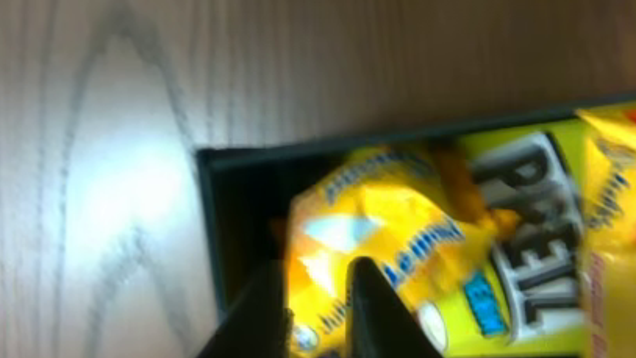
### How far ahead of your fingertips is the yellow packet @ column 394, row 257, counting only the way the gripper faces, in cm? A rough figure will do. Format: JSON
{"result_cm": 4}

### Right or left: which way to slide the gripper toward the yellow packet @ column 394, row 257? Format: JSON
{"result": "right"}

